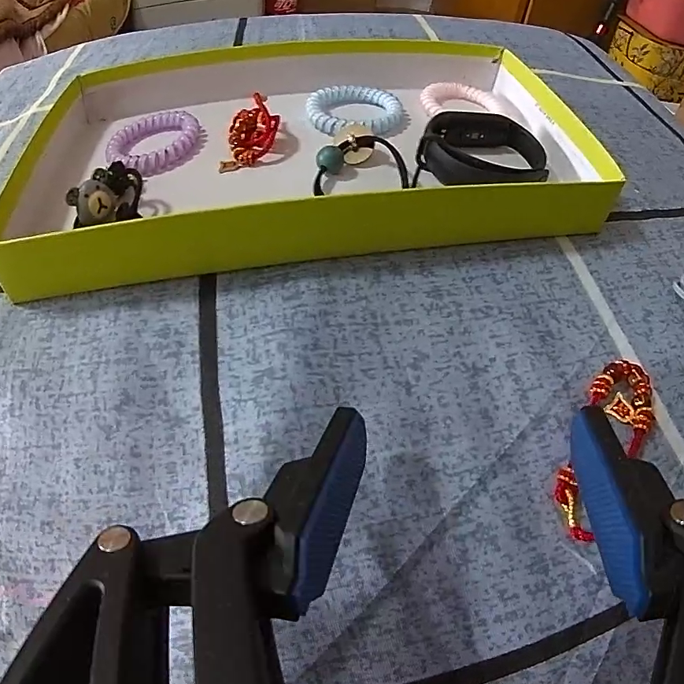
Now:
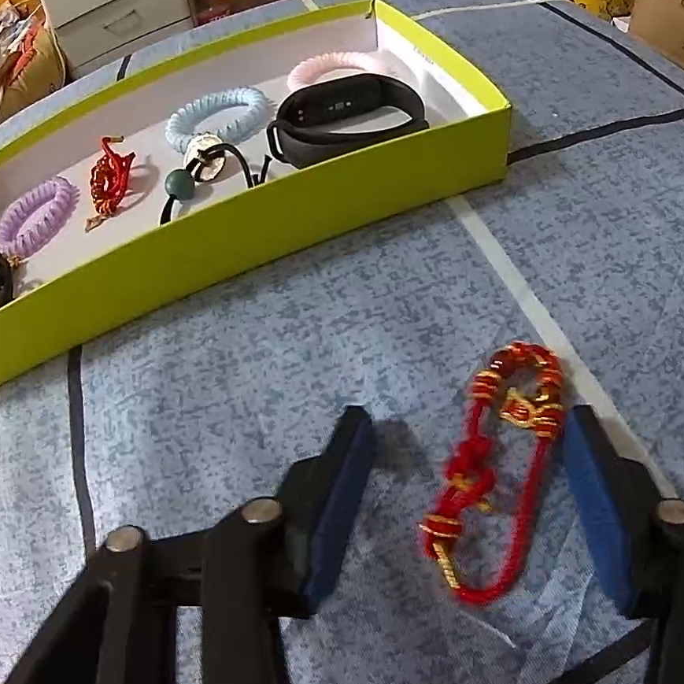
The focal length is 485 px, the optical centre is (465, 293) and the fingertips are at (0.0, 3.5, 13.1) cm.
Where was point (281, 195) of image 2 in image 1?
[433, 199]
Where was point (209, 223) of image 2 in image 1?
[368, 204]
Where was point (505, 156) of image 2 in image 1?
[606, 216]
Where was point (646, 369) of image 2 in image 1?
out of view
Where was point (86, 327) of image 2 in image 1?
[226, 259]
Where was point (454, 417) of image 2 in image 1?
[563, 398]
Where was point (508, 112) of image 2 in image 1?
[624, 186]
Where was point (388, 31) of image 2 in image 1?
[510, 80]
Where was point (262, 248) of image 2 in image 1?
[408, 236]
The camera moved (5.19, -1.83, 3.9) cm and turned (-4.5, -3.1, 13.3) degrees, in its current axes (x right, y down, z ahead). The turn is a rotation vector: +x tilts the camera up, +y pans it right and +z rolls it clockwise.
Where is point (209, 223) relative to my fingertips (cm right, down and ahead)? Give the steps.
Match in image 1: (368, 204)
Lens distortion: too large to triangulate
Depth ≈ 12.9 cm
Right of the camera ≈ -7.6 cm
Down from the camera ≈ -2.1 cm
From the fingertips = (right, down, depth) − fingertips = (-7.6, -2.1, 12.9) − (0.0, 3.5, 13.1) = (-7.6, -5.6, -0.2) cm
Between the fingers? no
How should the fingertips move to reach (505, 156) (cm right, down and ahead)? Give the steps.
Match in image 1: (606, 216)
Lens distortion: small
Corrected for the turn = (606, 216) rotated by (4.5, 3.1, -13.3) degrees = (611, 140)
Shift in x = 611 − 505 = 106 px
Pixels from centre = 611 − 465 = 146 px
Depth = (focal length × move right − pixels from centre × move ahead) / shift = (485 × 5.19 − 146 × 3.9) / 106 = (2517.15 − 569.4) / 106 = 1947.75 / 106 = 18.4 cm
Right of the camera ≈ 1.6 cm
Down from the camera ≈ -5.4 cm
From the fingertips = (right, down, depth) − fingertips = (1.6, -5.4, 18.4) − (0.0, 3.5, 13.1) = (1.6, -8.9, 5.3) cm
Between the fingers? no
